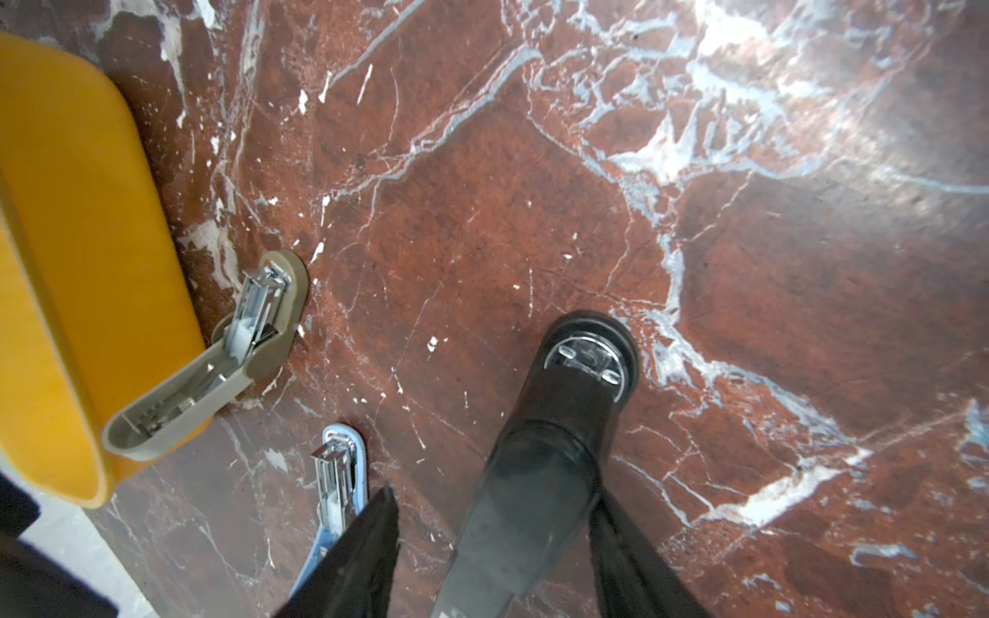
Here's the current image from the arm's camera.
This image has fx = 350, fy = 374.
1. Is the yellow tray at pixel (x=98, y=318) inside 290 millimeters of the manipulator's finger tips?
yes
